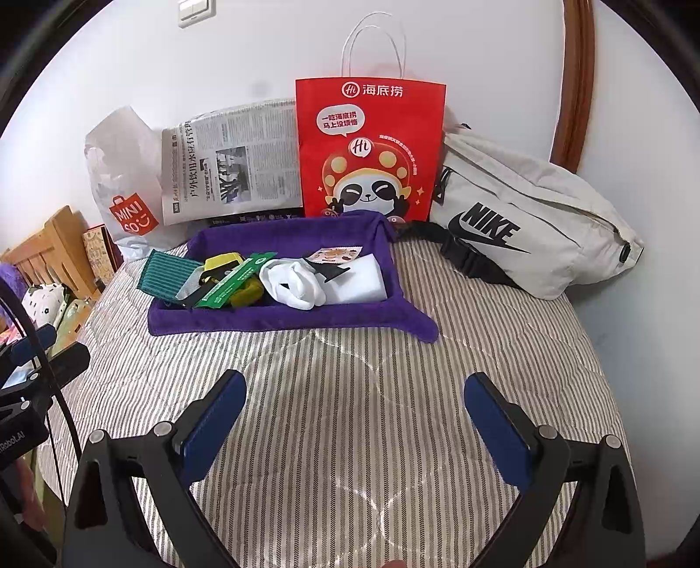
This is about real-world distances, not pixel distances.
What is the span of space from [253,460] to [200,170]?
18.49 inches

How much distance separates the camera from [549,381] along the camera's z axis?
26.8cm

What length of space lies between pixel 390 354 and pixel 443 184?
0.972 ft

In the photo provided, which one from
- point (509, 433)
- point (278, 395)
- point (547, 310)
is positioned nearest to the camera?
point (509, 433)

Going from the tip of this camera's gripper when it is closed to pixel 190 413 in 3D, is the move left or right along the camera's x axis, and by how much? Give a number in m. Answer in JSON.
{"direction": "left", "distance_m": 0.056}

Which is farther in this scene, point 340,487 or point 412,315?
point 412,315

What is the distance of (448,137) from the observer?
35.9cm

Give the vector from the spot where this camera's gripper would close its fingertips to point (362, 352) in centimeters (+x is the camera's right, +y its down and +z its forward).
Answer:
(0.6, 2.6, 17.7)

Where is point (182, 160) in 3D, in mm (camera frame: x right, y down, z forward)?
(-321, -254, 372)

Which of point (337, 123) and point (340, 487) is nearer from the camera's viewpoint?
point (340, 487)

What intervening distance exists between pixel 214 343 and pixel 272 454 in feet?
0.546

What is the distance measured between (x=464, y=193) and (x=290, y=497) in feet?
1.532

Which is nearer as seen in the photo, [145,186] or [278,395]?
[278,395]

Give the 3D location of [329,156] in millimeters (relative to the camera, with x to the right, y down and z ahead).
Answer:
(-44, -230, 395)

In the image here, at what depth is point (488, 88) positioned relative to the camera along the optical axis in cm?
36.1

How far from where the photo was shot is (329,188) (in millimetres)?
432

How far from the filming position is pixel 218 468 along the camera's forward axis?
202 millimetres

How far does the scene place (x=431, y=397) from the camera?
0.265 metres

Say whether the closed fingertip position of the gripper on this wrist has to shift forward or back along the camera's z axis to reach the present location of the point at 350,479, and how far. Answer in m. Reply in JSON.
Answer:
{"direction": "forward", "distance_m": 0.077}

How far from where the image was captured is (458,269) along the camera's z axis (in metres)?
0.412

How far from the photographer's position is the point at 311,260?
357 millimetres

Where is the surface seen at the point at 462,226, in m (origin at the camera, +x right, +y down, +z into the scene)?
(0.176, -0.118, 0.410)

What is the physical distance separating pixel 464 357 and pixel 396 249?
0.223 m

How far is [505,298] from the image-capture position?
1.216ft

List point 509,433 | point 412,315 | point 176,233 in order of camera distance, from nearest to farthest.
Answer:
1. point 509,433
2. point 412,315
3. point 176,233

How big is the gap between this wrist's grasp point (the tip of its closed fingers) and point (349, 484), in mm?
152

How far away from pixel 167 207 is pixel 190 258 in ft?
0.367
